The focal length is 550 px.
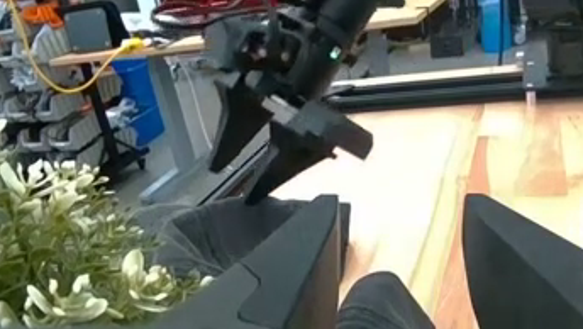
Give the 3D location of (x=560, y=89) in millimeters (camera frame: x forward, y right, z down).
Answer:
(674, 350, -98)

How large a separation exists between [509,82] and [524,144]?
200 mm

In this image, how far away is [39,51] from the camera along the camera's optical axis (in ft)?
9.527

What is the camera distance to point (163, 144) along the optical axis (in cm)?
371.4

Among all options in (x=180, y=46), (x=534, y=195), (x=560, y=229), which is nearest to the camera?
(x=560, y=229)

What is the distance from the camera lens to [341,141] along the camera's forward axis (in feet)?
1.278

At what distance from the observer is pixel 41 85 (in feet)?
9.905

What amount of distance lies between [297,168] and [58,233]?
10.61 inches

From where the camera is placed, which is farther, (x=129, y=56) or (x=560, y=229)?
(x=129, y=56)

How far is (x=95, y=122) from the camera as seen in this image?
10.876ft

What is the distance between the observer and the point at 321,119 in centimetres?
38.2

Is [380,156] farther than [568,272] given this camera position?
Yes

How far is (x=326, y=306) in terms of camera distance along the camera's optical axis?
0.089m

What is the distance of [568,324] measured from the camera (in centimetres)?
6.2

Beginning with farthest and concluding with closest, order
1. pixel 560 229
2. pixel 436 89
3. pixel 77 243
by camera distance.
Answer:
pixel 436 89 > pixel 560 229 > pixel 77 243

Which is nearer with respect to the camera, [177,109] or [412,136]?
[412,136]

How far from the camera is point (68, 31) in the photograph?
9.514ft

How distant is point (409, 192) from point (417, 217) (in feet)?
0.176

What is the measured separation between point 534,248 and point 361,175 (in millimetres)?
529

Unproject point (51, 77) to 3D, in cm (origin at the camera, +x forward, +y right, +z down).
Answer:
(297.2, -123.2, -45.9)

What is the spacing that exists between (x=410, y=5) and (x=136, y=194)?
1.873 metres

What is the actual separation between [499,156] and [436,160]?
0.068 meters

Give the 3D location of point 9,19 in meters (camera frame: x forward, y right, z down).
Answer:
(2.954, -1.445, -0.754)
